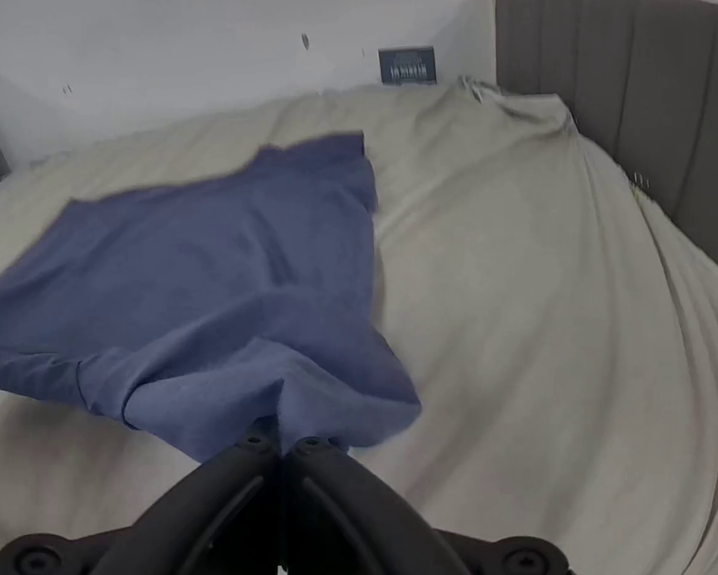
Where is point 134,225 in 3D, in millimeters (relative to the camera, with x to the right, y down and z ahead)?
(-334, -92, 447)

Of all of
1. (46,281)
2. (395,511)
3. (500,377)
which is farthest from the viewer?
(46,281)

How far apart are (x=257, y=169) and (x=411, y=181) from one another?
0.247 metres

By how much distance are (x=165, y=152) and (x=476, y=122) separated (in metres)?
0.699

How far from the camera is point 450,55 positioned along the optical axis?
3.128 feet

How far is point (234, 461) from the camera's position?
0.250ft

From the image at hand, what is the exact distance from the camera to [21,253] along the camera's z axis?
17.28 inches

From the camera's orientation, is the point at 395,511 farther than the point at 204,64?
No

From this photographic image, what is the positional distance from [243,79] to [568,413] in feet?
3.936

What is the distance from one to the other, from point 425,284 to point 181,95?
45.10 inches

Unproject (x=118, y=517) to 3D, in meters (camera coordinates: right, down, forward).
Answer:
(-0.169, 0.181, 0.186)

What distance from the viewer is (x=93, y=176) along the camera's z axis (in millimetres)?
679

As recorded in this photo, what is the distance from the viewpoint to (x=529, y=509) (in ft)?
0.618

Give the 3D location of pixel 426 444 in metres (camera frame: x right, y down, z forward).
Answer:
(0.050, 0.108, 0.230)

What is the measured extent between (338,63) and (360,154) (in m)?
0.670

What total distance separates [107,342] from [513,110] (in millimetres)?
779

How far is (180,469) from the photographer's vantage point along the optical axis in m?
0.220

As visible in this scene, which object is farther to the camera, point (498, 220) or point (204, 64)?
point (204, 64)

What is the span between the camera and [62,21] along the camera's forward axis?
2.309ft

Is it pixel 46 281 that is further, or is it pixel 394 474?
pixel 46 281

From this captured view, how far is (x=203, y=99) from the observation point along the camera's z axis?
39.91 inches

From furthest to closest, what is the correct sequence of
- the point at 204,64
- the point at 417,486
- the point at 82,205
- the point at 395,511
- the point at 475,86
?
the point at 204,64
the point at 475,86
the point at 82,205
the point at 417,486
the point at 395,511

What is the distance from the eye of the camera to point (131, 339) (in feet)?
0.950
